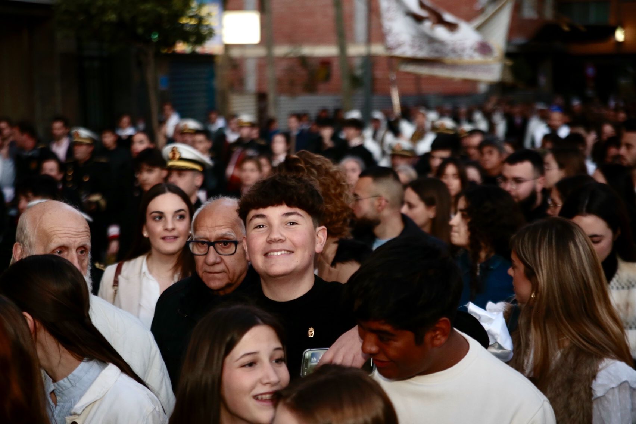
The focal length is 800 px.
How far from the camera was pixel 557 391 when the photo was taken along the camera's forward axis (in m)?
3.18

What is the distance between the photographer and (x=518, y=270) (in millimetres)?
3461

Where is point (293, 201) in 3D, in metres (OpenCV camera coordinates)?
(-0.10, -0.04, 3.22)

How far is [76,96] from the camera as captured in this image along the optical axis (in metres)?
20.2

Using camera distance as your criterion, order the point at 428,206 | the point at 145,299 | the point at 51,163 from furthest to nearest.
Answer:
the point at 51,163 > the point at 428,206 > the point at 145,299

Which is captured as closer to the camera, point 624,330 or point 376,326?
point 376,326

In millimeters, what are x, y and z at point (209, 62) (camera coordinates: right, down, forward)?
(-3800, -5238, 28094)

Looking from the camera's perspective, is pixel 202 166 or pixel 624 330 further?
pixel 202 166

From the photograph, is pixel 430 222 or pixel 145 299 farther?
pixel 430 222

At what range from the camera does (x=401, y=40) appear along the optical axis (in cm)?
1304

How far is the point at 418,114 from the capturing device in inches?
669

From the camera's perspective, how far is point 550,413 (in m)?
2.57

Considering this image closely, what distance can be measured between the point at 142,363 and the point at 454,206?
4291 millimetres

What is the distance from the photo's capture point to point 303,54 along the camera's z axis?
37.7 m

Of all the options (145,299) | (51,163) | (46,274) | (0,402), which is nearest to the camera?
(0,402)

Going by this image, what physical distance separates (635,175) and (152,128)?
13.7m

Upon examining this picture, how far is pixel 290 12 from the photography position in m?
38.7

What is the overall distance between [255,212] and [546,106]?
26898 mm

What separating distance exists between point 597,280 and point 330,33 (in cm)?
3596

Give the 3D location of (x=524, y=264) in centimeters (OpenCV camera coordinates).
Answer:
(88, 22, 340)

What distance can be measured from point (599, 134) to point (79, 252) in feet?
35.2

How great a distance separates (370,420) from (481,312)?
4.91 ft

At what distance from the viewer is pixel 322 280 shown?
338 centimetres
